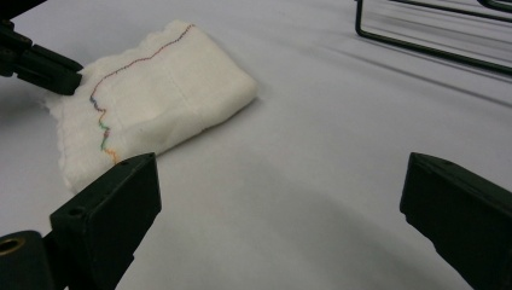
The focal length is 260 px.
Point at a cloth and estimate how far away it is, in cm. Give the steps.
Location: (157, 92)
Opposite edges: (59, 141), (227, 56)
Apparent size = sqrt((227 - 59)^2 + (141 - 56)^2) = 188 px
True size: about 13.9 cm
Depth = focal length * true size / apparent size = 260 * 13.9 / 188 = 19.2 cm
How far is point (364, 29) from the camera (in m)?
0.214
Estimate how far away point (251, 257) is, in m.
0.131
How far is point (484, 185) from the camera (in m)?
0.068
